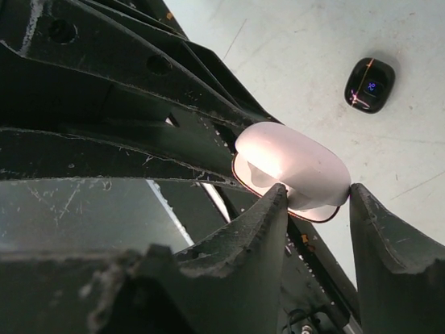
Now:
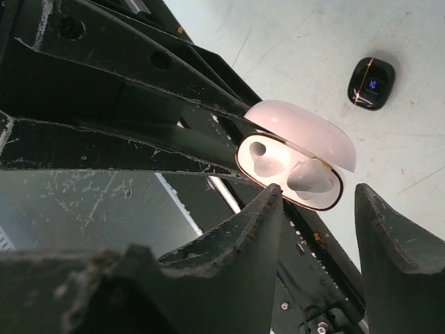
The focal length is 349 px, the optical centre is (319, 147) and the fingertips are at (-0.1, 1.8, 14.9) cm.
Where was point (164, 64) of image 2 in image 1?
[161, 69]
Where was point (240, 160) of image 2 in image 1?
[237, 169]
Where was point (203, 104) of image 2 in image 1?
[200, 111]
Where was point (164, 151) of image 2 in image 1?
[156, 158]
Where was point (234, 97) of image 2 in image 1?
[232, 103]
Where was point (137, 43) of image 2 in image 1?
[133, 46]
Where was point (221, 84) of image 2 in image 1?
[218, 88]
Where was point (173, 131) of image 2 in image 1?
[164, 131]
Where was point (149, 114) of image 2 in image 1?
[137, 112]
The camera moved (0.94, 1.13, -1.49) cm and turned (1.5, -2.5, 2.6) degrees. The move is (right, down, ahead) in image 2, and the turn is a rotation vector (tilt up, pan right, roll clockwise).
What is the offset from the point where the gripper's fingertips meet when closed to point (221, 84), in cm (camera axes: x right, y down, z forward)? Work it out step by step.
Match in image 1: (218, 88)
Lens distortion: small
With the camera's turn undone = (218, 88) rotated by (-1.5, 2.5, -2.6) degrees = (232, 102)
Disparity in y = 102 - 84 = 18 px
Pixels from centre = 102 - 147 = -45 px
Depth = (focal length * move down - pixels from centre * move ahead) / disparity = (349 * 1.13 - (-45) * (-1.49)) / 18 = (394.37 - 67.05) / 18 = 327.32 / 18 = 18.2 cm
Right of the camera = (x - centre x) * depth / focal length = (221 - 319) * 18.2 / 349 = -5.1 cm
Down from the camera = (y - centre y) * depth / focal length = (84 - 147) * 18.2 / 349 = -3.3 cm
From the fingertips = (right, down, depth) - fingertips = (-5.1, -3.3, 18.2) - (-0.1, 1.8, 14.9) = (-5.0, -5.1, 3.3) cm
Is that point where the fingertips would close? no
